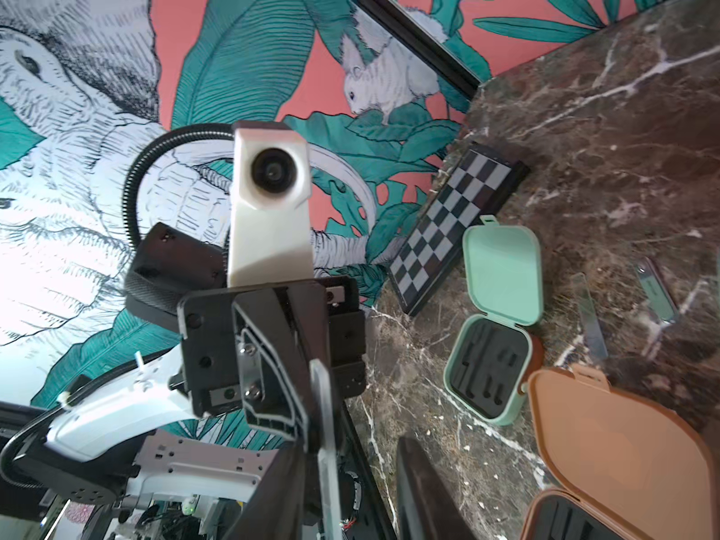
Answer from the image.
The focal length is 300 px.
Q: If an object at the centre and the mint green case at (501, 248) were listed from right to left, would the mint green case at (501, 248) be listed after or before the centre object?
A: before
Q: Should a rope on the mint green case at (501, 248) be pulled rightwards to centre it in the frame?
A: no
